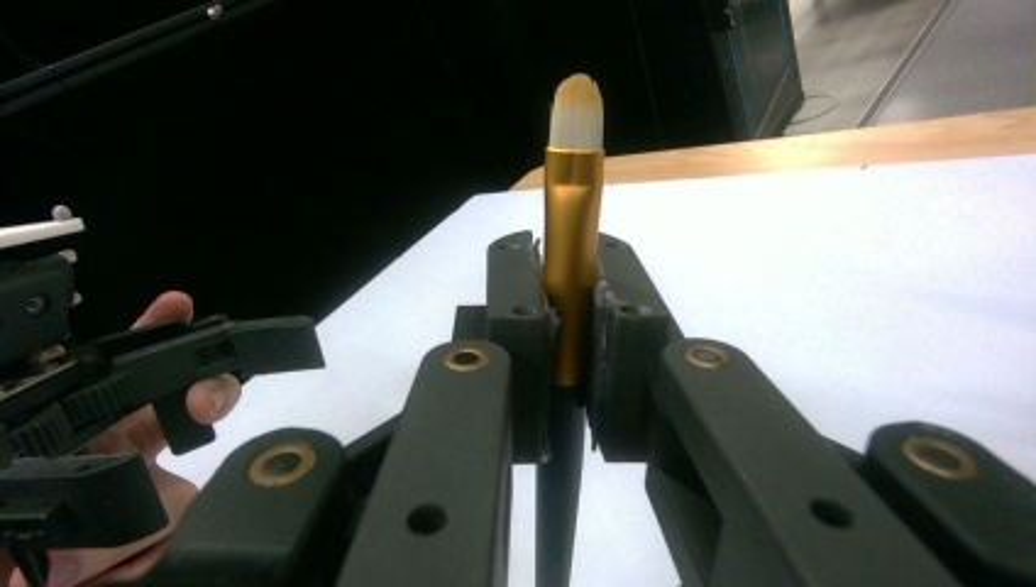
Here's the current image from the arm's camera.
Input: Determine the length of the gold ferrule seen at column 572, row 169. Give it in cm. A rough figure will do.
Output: About 4 centimeters
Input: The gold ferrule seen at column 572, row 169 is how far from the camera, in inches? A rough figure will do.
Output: About 4 inches
